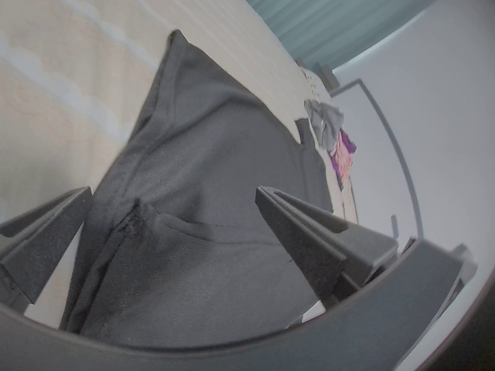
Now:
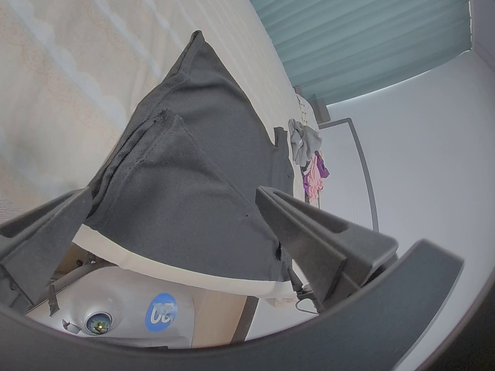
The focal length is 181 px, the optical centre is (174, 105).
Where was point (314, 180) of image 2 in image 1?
[343, 158]
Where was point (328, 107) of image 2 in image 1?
[335, 72]
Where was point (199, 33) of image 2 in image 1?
[177, 33]
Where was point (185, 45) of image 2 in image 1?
[159, 58]
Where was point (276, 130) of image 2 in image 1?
[298, 123]
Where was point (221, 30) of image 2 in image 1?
[206, 21]
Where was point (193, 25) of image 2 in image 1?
[167, 24]
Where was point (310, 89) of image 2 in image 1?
[312, 59]
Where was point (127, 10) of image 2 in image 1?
[43, 35]
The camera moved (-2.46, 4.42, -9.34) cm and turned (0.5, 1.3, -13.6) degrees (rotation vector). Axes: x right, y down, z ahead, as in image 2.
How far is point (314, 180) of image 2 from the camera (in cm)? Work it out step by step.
Same point in image 1: (343, 158)
Lens distortion: too large to triangulate
Estimated depth ≈ 73.4 cm
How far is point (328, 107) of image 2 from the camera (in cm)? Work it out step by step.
Same point in image 1: (335, 72)
Lens distortion: too large to triangulate
Estimated depth ≈ 165.4 cm
